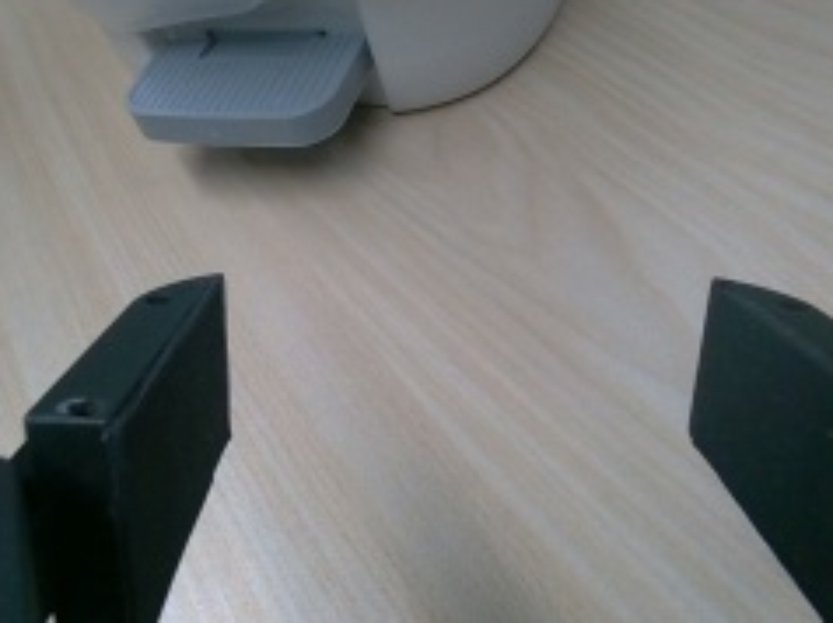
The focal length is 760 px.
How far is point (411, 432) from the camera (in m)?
0.169
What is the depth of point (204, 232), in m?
0.221
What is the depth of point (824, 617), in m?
0.076
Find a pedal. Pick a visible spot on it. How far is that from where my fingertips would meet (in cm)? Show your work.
Where the fingertips would meet: at (447, 313), depth: about 11.2 cm
Pedal: at (250, 85), depth: about 21.1 cm
Ahead = object depth - fingertip depth = 21.1 - 11.2 = 9.9 cm
Right of the fingertips: about -4.7 cm
Down from the fingertips: about -5.7 cm
Straight-line distance = sqrt(ahead^2 + right^2 + down^2) = sqrt(9.9^2 + (-4.7)^2 + (-5.7)^2) = 12.4 cm
